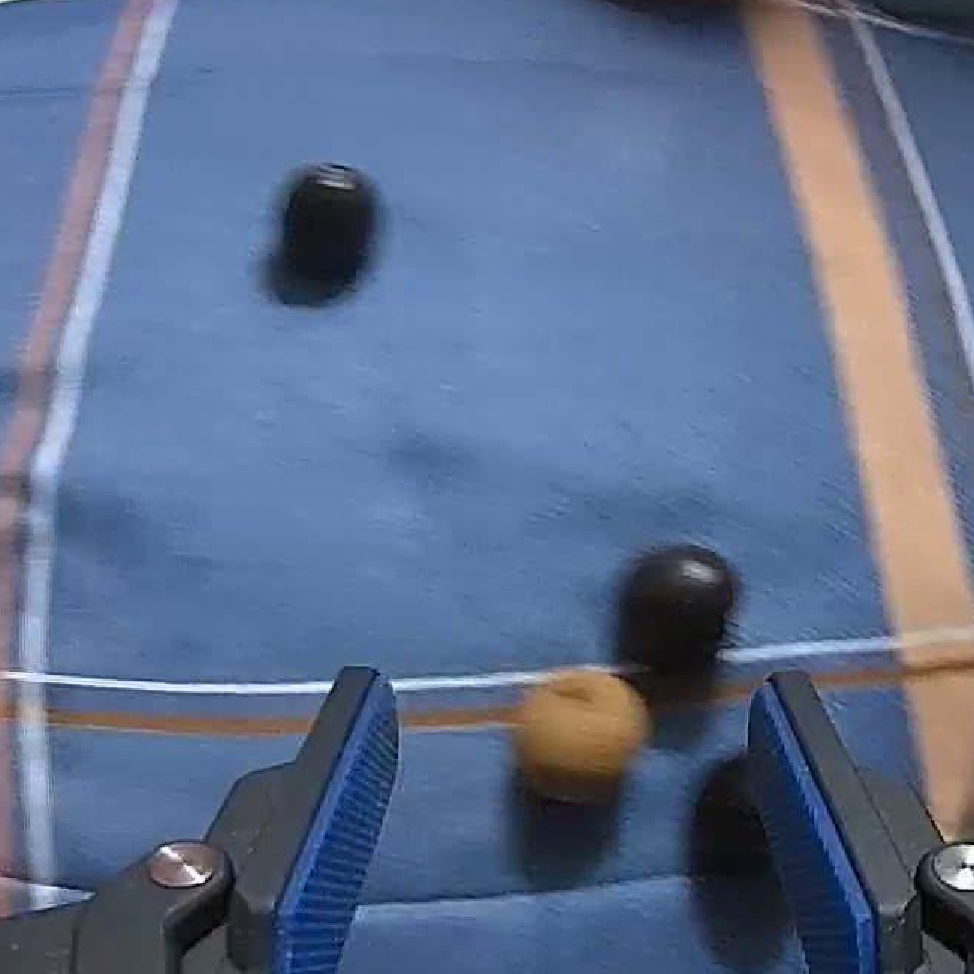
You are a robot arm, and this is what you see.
I'm about to grab the dark plum located at (677, 603). How wide is it? Use cm. 2.2
What depth would a depth sensor at the camera report for the dark plum located at (677, 603)? Use cm. 17.4
Edge to edge, how wide is the small brown fruit? Use cm. 2.6
The lone plum located at (328, 226) and the small brown fruit: which of them is farther from the lens? lone plum
Longest visible extent of the lone plum located at (328, 226)? Use cm. 3.5
